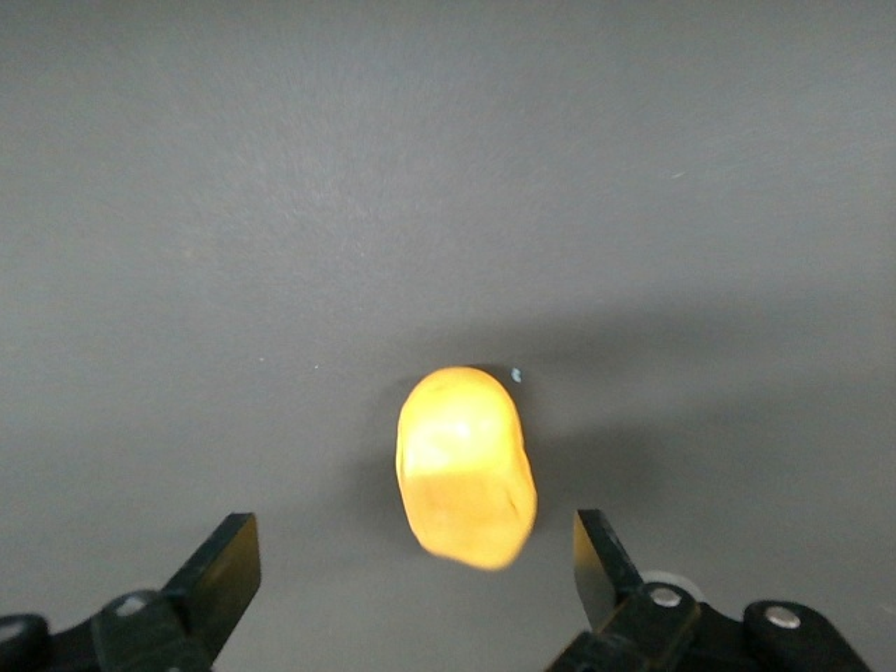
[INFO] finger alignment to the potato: Right: 0.016 metres; up: 0.007 metres.
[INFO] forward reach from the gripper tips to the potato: 0.057 metres.
